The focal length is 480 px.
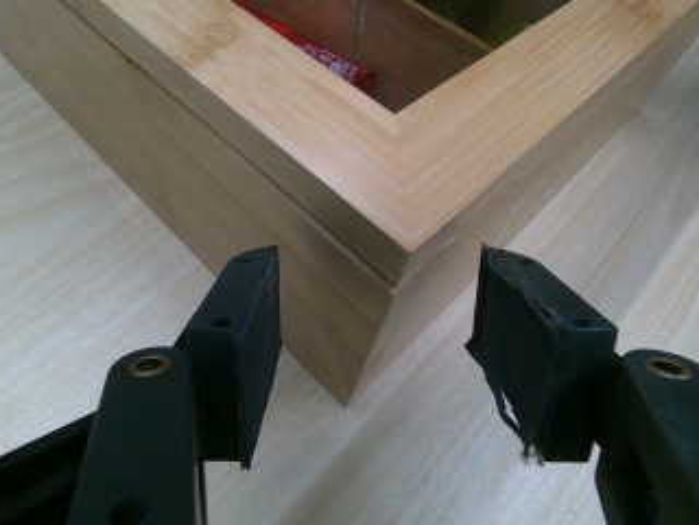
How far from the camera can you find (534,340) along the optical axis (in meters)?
0.078

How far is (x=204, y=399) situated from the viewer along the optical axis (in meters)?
0.074

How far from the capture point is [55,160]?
0.622 ft

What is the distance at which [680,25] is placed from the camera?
0.471 ft

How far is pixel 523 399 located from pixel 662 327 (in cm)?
13.3

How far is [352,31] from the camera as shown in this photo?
0.163m

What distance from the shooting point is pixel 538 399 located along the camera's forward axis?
7.7 centimetres

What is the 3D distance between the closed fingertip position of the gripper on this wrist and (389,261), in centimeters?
3.1

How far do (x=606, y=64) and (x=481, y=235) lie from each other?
56 mm

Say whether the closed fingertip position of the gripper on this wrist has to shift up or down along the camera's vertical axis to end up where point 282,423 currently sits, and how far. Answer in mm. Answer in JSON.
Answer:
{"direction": "down", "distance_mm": 42}

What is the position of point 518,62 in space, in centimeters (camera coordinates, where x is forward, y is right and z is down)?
(11.1, 4.0, -4.7)

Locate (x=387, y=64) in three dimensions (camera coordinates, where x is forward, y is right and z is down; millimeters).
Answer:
(161, 13, -67)

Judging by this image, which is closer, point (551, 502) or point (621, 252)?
point (551, 502)

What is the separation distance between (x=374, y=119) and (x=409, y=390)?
3.71 inches

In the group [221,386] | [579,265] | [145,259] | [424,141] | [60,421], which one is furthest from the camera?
[579,265]

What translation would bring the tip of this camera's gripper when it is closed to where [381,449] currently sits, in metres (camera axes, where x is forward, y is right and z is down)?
(0.031, 0.002, 0.049)

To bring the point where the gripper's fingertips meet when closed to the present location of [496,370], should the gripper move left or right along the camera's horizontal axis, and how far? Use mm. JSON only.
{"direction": "right", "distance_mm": 20}

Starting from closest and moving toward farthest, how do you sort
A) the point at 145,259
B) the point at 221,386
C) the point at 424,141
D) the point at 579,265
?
1. the point at 221,386
2. the point at 424,141
3. the point at 145,259
4. the point at 579,265

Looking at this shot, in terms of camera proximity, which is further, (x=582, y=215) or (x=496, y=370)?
(x=582, y=215)

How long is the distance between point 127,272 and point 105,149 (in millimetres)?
51

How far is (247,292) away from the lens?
0.083 m

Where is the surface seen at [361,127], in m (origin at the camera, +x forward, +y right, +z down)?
(0.093, 0.002, -0.026)

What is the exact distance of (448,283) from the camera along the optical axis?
0.122 metres

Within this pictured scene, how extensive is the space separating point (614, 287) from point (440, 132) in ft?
0.432

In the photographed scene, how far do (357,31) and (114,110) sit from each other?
84mm

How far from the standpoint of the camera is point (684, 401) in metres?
0.061

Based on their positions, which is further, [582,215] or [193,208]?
[582,215]
